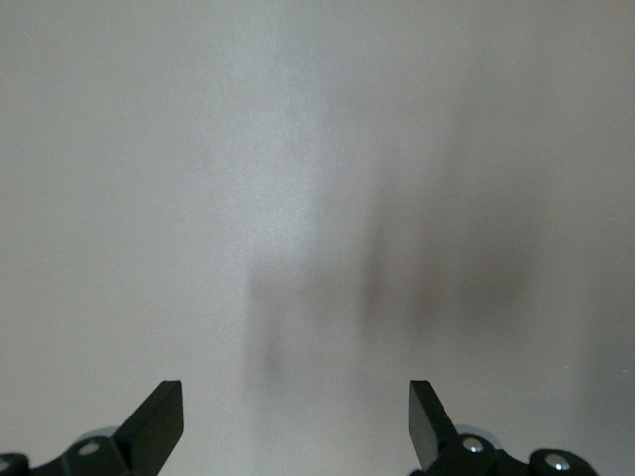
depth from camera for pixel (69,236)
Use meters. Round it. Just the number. 0.24
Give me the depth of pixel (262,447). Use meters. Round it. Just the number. 0.25
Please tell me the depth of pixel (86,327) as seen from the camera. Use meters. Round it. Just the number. 0.25
